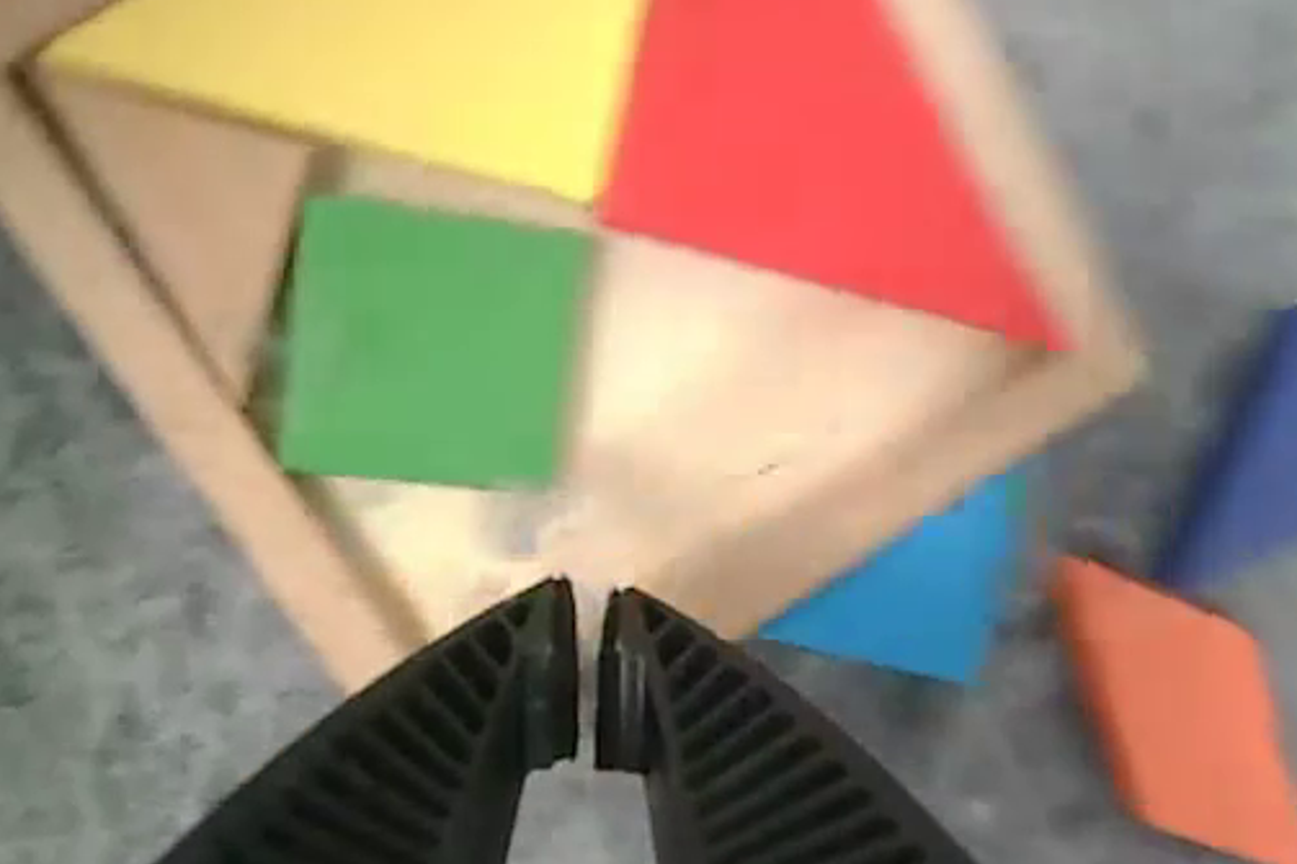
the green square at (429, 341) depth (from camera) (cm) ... 15
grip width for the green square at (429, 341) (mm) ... 38
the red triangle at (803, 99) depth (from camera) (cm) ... 16
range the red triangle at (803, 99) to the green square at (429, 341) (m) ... 0.06
